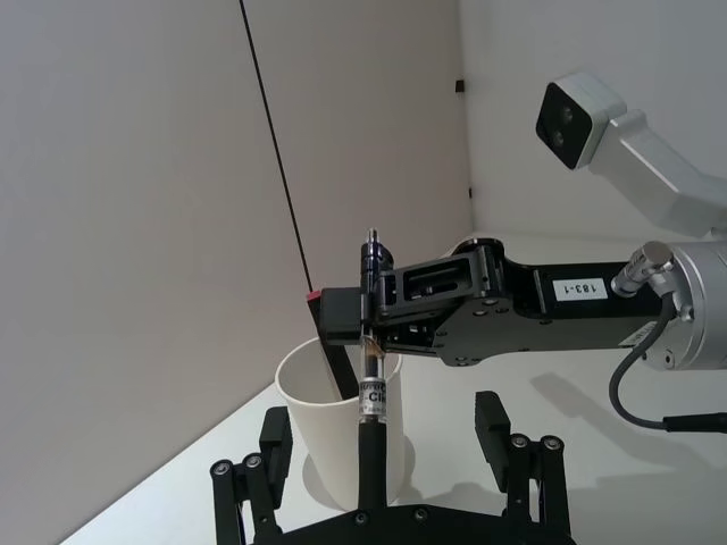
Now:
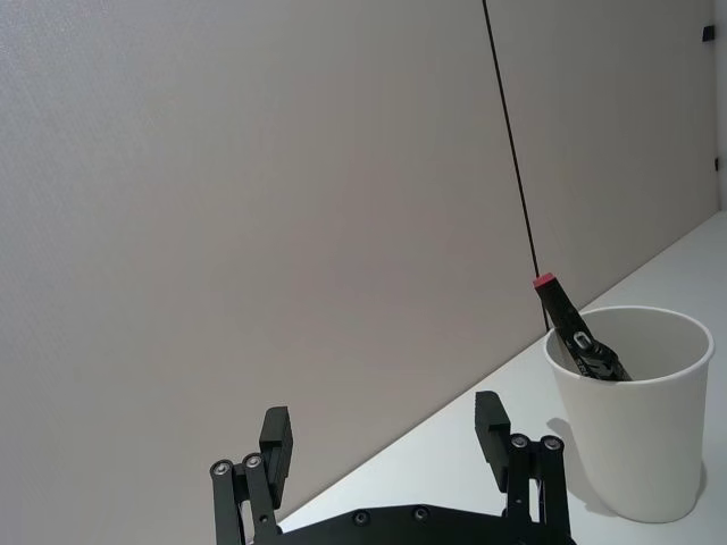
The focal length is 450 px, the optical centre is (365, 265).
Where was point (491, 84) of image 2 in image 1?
[260, 111]
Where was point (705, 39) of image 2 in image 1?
[458, 90]
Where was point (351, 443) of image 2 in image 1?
[103, 476]
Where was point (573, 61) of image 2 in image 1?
[342, 96]
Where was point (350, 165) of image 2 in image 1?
[95, 185]
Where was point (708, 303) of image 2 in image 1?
hidden
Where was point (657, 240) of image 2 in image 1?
[421, 255]
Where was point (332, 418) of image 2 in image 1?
[77, 454]
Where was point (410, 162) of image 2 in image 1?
[170, 184]
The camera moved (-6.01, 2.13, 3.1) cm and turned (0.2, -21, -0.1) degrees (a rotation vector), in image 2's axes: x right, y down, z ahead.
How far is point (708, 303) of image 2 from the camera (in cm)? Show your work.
Match in image 1: hidden, so can't triangulate
Depth ~ 47.9 cm
